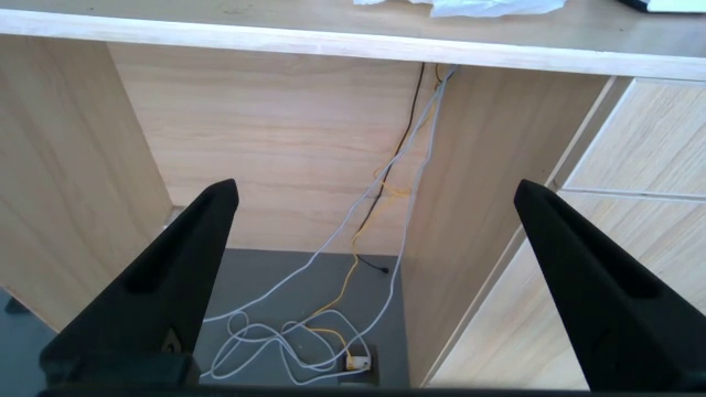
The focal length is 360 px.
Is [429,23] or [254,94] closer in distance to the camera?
[429,23]

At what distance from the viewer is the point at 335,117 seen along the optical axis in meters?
0.915

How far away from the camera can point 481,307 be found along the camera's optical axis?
583mm

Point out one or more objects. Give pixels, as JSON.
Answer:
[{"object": "cables", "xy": [330, 320]}]

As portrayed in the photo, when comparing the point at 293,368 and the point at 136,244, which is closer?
the point at 136,244

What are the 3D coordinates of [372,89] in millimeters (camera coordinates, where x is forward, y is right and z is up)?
(856, 38, 269)

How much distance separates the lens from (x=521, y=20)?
308 millimetres

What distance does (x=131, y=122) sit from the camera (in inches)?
35.92

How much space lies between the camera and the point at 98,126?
0.797 metres

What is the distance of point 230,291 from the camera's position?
1.200m

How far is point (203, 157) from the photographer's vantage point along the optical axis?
3.341 feet

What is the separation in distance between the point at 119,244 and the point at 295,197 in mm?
464

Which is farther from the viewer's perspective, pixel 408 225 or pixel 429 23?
pixel 408 225

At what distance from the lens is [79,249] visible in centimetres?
76.3

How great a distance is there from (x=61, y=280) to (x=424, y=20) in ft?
2.689

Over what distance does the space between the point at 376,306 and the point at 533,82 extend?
2.910 ft

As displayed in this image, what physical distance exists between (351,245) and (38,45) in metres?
0.923

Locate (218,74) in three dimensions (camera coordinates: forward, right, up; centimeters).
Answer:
(84.3, -31.2, 30.2)
